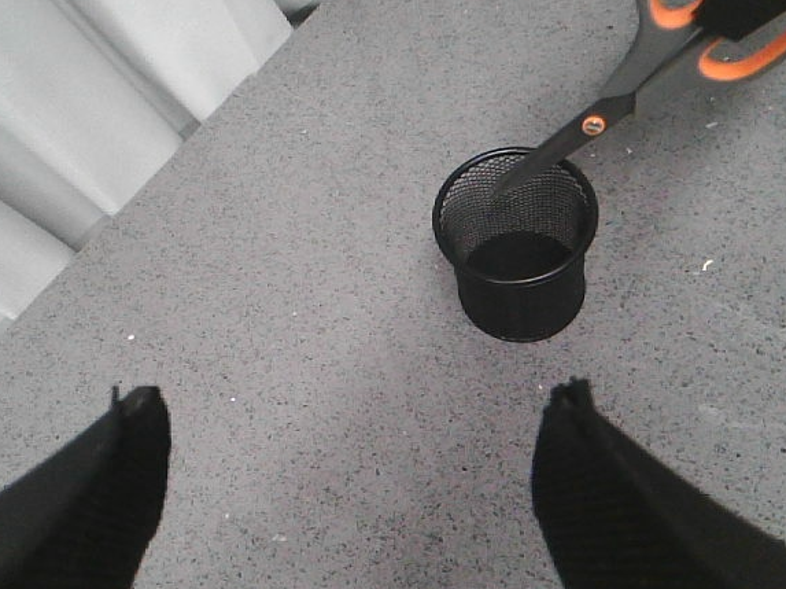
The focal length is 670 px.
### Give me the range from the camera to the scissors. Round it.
0.30 metres

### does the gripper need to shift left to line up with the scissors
no

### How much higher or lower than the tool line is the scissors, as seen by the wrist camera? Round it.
up: 0.04 metres

